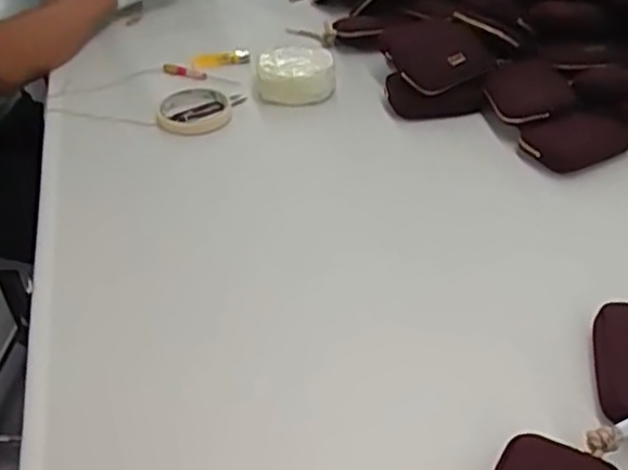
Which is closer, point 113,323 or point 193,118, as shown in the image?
point 193,118

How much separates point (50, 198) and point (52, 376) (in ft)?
1.009

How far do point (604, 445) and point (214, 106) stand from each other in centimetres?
61.1

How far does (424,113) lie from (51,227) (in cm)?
57.0

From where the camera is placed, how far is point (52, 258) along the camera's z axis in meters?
1.030

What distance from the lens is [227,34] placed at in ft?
3.548

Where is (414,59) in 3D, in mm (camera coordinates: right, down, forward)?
(126, -218, 847)

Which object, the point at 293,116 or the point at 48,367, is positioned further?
the point at 48,367

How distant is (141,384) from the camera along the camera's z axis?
1.069 metres

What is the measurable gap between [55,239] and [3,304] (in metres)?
0.674

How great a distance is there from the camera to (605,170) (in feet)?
2.400

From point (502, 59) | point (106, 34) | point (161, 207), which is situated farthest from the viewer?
point (106, 34)

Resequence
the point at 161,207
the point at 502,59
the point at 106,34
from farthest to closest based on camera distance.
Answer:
the point at 106,34, the point at 161,207, the point at 502,59

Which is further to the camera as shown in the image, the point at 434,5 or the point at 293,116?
the point at 434,5

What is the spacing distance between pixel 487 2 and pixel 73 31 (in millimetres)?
609

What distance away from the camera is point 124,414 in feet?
3.555

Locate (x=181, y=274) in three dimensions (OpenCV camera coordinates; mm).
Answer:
(-197, 60, 1001)

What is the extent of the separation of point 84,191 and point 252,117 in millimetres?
268

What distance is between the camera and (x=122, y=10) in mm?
1064

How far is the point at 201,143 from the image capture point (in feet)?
2.746

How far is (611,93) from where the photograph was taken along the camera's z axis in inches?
30.95

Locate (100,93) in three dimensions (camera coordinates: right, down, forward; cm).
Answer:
(-28.1, -18.5, 90.3)

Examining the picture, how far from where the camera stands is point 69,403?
1.085 meters
